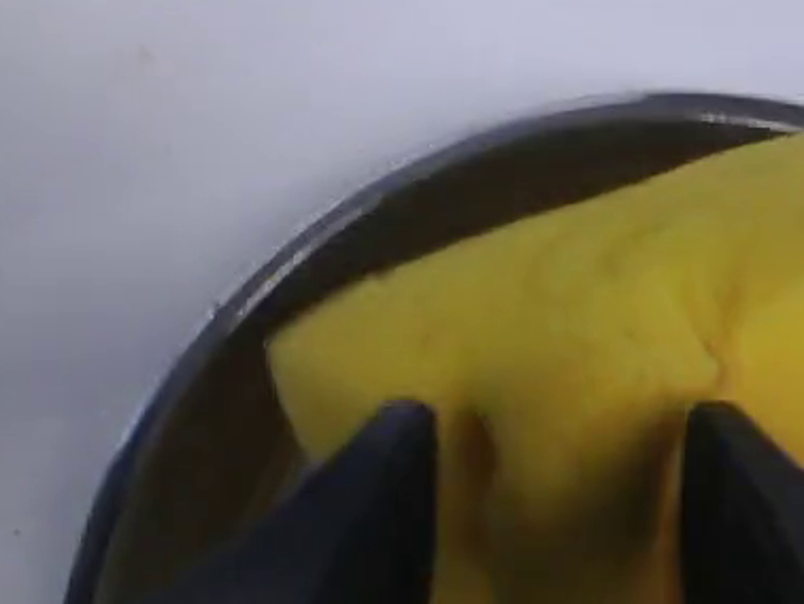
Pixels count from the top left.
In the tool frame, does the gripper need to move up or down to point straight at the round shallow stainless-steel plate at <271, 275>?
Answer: Down.
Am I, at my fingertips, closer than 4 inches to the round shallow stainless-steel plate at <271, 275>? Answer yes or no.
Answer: No.
